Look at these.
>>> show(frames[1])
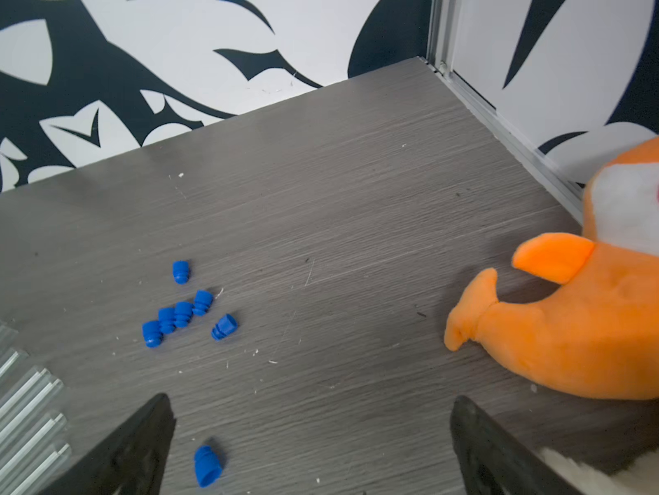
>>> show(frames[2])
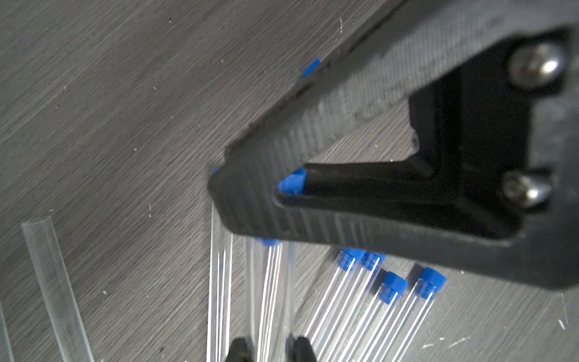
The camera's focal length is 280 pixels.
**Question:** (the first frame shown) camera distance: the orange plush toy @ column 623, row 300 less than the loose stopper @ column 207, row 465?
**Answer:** yes

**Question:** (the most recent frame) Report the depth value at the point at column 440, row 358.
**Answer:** The camera is 22.3 cm from the point at column 440, row 358.

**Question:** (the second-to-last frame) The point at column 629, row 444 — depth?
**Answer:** Approximately 16.6 cm.

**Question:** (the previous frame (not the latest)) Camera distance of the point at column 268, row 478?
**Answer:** Roughly 18.8 cm from the viewpoint.

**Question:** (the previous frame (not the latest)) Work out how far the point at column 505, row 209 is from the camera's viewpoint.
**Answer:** Close to 27.9 cm.

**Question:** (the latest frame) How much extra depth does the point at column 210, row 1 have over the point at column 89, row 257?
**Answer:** Close to 4.8 cm.

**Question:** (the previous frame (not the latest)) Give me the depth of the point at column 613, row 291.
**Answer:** About 15.7 cm from the camera.

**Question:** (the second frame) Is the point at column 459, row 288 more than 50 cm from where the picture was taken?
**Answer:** no

